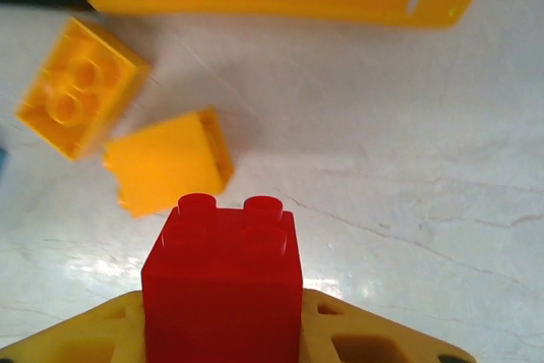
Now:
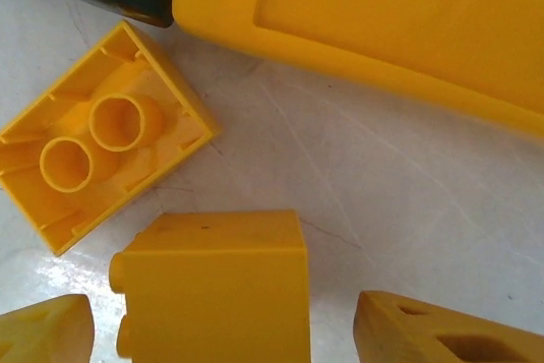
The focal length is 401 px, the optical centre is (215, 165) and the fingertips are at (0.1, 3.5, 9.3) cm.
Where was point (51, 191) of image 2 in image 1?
[61, 127]
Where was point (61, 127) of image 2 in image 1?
[58, 89]
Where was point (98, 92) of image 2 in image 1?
[71, 62]
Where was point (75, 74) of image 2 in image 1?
[56, 54]
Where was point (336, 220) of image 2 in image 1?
[238, 105]
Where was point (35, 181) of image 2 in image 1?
[51, 125]
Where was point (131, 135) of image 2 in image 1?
[97, 82]
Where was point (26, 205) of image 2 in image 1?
[49, 138]
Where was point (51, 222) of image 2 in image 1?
[66, 144]
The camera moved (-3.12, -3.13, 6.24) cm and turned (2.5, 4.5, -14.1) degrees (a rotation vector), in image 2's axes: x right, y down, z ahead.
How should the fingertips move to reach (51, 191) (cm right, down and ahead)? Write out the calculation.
Same point in image 1: (61, 127)
Lens distortion: small
Without the rotation = (61, 127) rotated by (-2.5, -4.5, 14.1) degrees = (37, 102)
Shift in y = 102 - 191 = -89 px
Pixels from centre = 102 - 165 = -63 px
Depth = (focal length * move down - pixels from centre * move ahead) / shift = (401 * (-3.13) - (-63) * 6.24) / (-89) = (-1255.13 - (-393.12)) / (-89) = -862.01 / (-89) = 9.7 cm
Right of the camera = (x - centre x) * depth / focal length = (51 - 215) * 9.7 / 401 = -4.0 cm
Down from the camera = (y - centre y) * depth / focal length = (191 - 165) * 9.7 / 401 = 0.6 cm
From the fingertips = (right, down, depth) - fingertips = (-4.0, 0.6, 9.7) - (0.1, 3.5, 9.3) = (-4.1, -2.9, 0.4) cm
Between the fingers? no
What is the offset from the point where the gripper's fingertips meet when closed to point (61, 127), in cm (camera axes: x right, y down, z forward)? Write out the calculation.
Same point in image 1: (58, 89)
Lens distortion: small
Without the rotation = (58, 89) rotated by (-2.5, -4.5, 14.1) degrees = (44, 64)
Shift in y = 64 - 127 = -63 px
Pixels from centre = 64 - 165 = -101 px
Depth = (focal length * move down - pixels from centre * move ahead) / shift = (401 * (-3.13) - (-101) * 6.24) / (-63) = (-1255.13 - (-630.24)) / (-63) = -624.89 / (-63) = 9.9 cm
Right of the camera = (x - centre x) * depth / focal length = (61 - 215) * 9.9 / 401 = -3.8 cm
Down from the camera = (y - centre y) * depth / focal length = (127 - 165) * 9.9 / 401 = -0.9 cm
From the fingertips = (right, down, depth) - fingertips = (-3.8, -0.9, 9.9) - (0.1, 3.5, 9.3) = (-3.9, -4.4, 0.6) cm
Between the fingers? no
